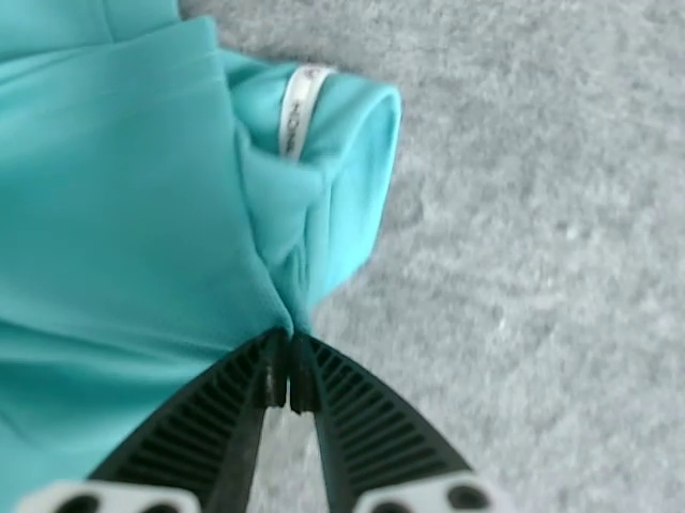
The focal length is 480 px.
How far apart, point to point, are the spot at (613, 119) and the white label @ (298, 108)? 10.2 cm.
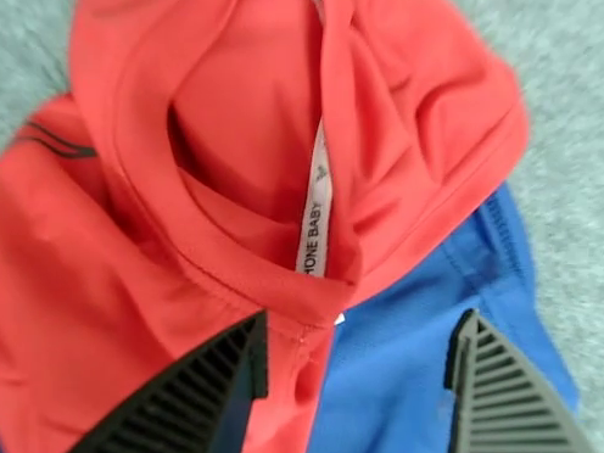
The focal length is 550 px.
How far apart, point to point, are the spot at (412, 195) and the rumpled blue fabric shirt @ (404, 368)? 6.2 cm.
